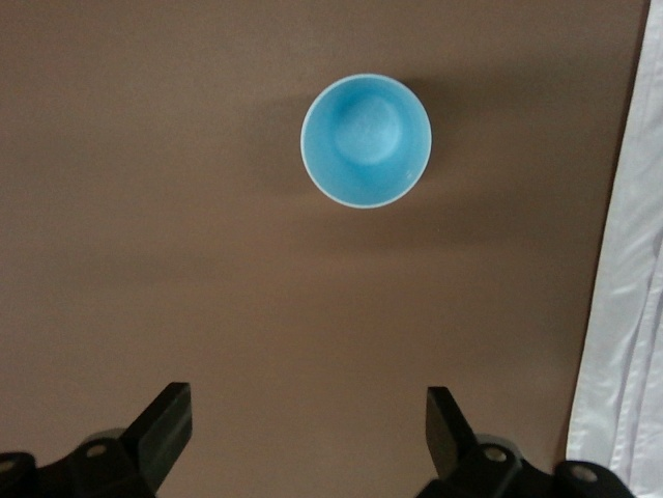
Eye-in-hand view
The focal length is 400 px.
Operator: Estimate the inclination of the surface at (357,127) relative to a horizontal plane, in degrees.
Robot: ~4 deg
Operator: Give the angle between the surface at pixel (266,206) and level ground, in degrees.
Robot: ~0 deg
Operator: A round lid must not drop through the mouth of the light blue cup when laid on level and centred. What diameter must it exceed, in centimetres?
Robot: ~7.3cm
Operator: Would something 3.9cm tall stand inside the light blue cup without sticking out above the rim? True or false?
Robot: true
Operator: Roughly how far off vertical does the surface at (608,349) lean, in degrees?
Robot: ~89 deg
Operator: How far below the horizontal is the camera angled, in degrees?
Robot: ~68 deg
